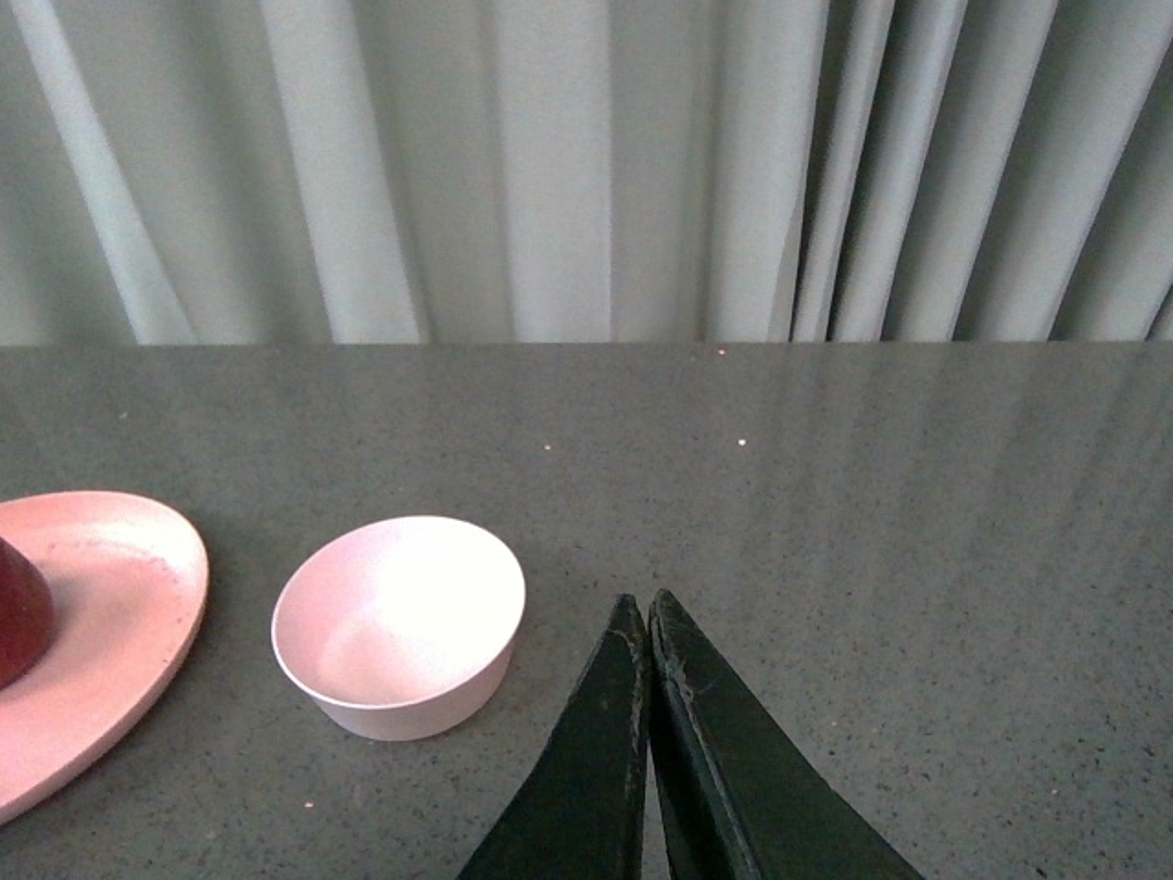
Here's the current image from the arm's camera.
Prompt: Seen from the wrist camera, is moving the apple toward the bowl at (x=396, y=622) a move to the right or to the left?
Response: right

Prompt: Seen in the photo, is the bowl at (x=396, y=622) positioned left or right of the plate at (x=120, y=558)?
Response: right

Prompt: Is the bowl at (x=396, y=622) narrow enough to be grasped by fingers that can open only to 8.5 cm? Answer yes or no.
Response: no

